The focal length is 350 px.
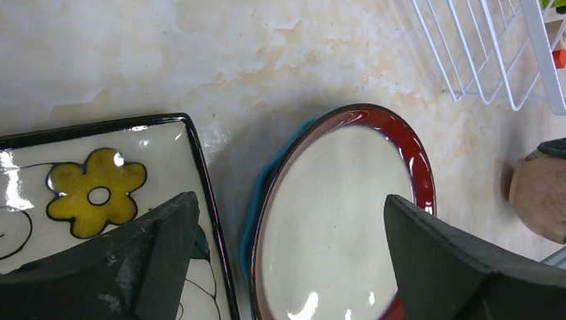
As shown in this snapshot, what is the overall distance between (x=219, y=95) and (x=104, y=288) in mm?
172

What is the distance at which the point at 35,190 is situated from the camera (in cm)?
16.9

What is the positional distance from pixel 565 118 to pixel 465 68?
1.059 ft

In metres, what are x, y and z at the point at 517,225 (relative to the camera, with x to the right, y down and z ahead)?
(0.338, 0.095, 0.499)

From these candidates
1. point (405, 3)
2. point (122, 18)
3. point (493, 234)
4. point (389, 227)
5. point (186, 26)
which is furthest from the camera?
point (493, 234)

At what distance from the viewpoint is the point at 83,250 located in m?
0.088

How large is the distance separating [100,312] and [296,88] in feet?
0.715

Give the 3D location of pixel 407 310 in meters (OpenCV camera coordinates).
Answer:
(0.043, 0.051, 0.119)

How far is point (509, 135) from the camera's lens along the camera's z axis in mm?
470

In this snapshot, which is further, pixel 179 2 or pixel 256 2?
pixel 256 2

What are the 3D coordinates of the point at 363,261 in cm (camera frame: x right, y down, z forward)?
(6.5, 8.2, 28.3)

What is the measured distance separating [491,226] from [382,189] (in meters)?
0.257

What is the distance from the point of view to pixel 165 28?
0.698 ft

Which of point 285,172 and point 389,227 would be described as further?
point 285,172

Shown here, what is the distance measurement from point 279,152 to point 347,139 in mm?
54

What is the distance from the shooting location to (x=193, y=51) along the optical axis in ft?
0.731

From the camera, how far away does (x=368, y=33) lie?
0.309 m

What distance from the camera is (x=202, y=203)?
0.212 m

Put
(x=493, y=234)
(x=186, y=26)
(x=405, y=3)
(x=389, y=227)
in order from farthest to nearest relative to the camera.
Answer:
(x=493, y=234)
(x=405, y=3)
(x=186, y=26)
(x=389, y=227)

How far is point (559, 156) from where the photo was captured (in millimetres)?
396

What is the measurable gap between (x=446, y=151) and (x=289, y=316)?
10.12 inches

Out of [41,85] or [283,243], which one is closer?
[41,85]

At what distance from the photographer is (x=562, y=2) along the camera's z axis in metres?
0.487
